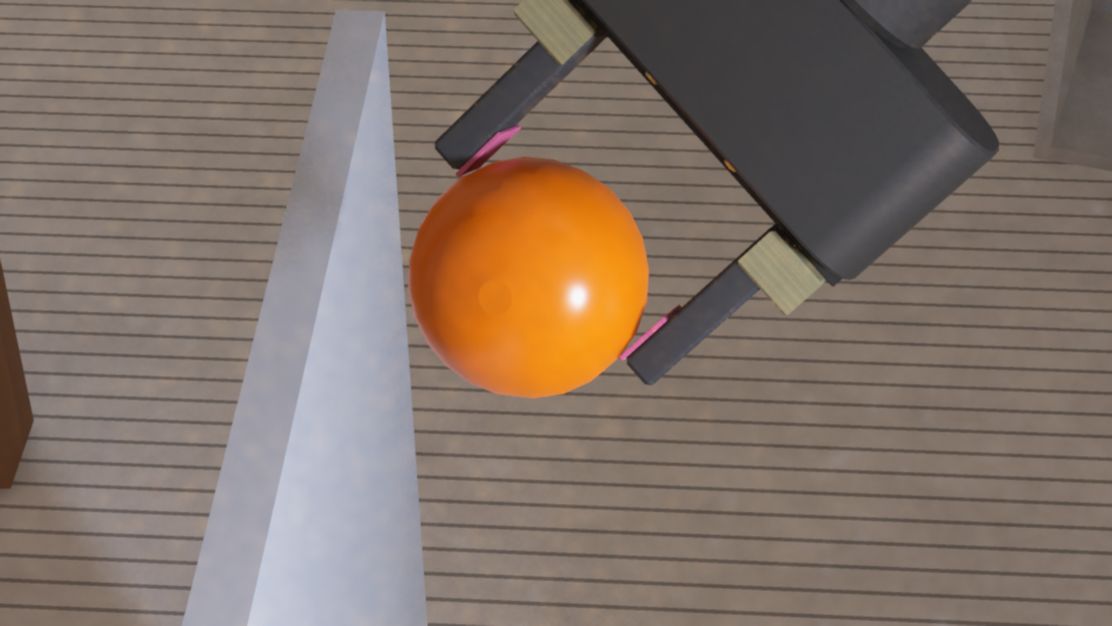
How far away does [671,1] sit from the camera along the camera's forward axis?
69.9 cm

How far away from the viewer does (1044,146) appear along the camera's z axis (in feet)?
7.38

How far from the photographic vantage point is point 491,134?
0.73 m

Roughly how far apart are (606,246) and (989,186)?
1.56 meters

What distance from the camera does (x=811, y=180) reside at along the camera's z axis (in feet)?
2.29

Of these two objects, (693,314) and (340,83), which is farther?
(340,83)

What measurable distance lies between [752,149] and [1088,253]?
1.51 m

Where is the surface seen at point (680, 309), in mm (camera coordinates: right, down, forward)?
(37, -1, 730)

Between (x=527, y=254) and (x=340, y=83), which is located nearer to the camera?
(x=527, y=254)

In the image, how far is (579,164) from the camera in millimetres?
2261

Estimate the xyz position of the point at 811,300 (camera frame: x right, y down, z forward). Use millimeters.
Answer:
(219, -11, 2111)

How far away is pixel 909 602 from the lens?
1845 mm

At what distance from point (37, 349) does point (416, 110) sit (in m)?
0.45

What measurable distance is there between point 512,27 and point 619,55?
116 mm

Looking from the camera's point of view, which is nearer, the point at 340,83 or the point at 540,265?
the point at 540,265

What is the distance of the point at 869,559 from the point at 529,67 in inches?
47.46

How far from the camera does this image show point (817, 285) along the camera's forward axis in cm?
71.4

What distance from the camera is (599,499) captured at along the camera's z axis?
1.93m

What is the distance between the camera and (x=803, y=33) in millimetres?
691

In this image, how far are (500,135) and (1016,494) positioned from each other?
1268 mm

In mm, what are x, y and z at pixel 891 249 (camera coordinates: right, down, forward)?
(295, -55, 2161)
